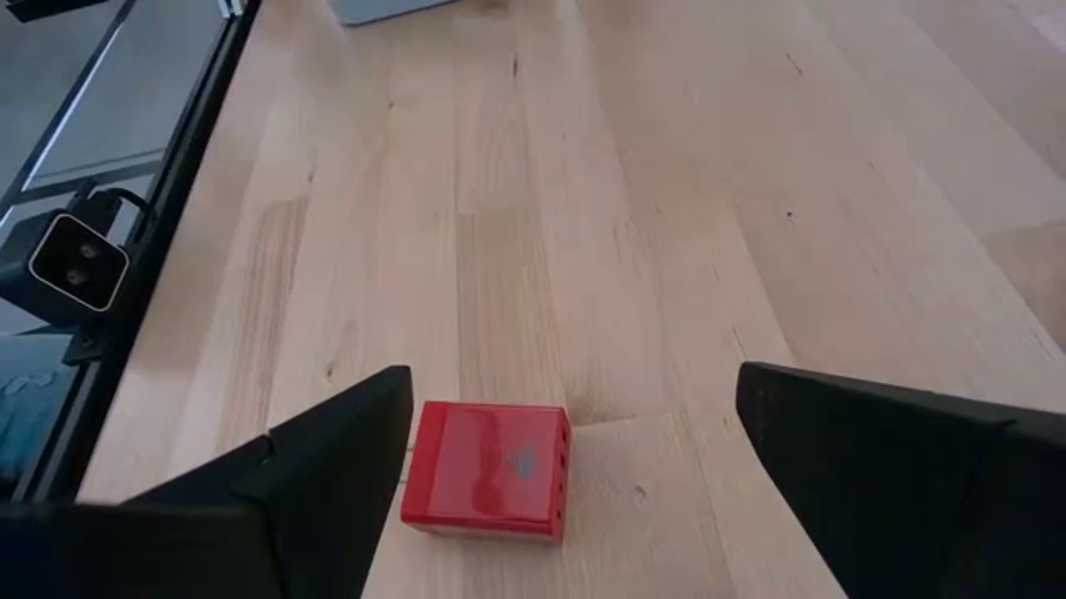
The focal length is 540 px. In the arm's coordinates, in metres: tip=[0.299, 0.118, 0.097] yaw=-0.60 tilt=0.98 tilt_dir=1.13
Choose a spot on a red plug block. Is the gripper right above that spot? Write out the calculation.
Red plug block: at (487, 480)
Where the gripper would land: (626, 516)
Error right in the picture ≈ -0.046 m
Error up in the picture ≈ 0.007 m
Picture right, in the arm's axes = (cos(yaw), sin(yaw)) = (cos(-0.60), sin(-0.60)) = (0.825, -0.565)
Picture up, in the arm's axes = (-sin(yaw), cos(yaw)) = (0.565, 0.825)
Move = error right × picture right + error up × picture up = -0.046 × (0.825, -0.565) + 0.007 × (0.565, 0.825) = (-0.034, 0.032) m
New position = tip + move = (0.299, 0.118) + (-0.034, 0.032) = (0.265, 0.150) m
Distance to move = √((-0.034)² + 0.032²) = 0.047 m
Lined up (within 0.02 m)? 0.047 ≥ 0.02, so no
